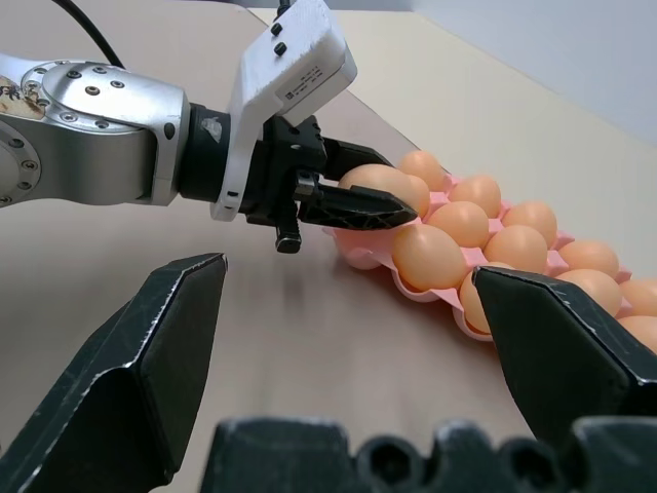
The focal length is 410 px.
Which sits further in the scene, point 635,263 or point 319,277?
point 635,263

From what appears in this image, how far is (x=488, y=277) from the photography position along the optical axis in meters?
0.095

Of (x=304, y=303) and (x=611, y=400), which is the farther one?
(x=304, y=303)

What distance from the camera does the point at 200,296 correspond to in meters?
0.082

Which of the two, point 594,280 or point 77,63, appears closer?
point 77,63

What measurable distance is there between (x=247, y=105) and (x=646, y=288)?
0.282 m

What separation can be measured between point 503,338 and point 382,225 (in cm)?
15.8

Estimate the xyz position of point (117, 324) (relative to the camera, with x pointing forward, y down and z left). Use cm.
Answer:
(6.4, 1.2, 3.2)

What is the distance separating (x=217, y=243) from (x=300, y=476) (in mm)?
254

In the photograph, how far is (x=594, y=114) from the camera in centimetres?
61.4

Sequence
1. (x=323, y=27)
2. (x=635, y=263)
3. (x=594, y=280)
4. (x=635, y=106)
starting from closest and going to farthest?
(x=323, y=27)
(x=594, y=280)
(x=635, y=263)
(x=635, y=106)

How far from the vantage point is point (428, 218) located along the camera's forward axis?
0.303m

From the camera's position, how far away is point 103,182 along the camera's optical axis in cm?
17.8

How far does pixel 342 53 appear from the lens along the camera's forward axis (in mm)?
166

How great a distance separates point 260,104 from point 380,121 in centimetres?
32.4

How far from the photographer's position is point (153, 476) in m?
0.068

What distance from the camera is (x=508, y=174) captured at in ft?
1.435

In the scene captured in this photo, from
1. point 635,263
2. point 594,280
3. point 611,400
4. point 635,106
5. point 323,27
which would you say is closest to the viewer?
point 611,400

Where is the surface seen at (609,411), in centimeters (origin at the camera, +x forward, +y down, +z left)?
(6.1, 2.5, -4.4)

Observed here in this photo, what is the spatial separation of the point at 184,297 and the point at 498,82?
2.357 feet

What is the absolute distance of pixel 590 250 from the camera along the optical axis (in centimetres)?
28.2

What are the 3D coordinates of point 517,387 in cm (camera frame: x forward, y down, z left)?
(8.6, 3.0, -4.2)

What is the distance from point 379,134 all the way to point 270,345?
296 millimetres
